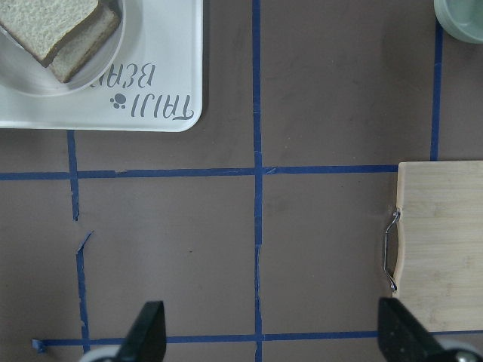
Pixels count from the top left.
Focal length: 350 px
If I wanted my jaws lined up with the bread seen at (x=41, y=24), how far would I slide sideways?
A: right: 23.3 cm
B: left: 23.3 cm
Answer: B
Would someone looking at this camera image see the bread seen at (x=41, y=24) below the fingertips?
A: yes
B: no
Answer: B
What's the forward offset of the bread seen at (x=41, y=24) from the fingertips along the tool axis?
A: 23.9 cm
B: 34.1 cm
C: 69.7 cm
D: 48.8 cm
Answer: A
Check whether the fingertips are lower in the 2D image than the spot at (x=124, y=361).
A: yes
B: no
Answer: B
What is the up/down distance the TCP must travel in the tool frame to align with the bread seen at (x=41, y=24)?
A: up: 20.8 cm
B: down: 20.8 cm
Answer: A
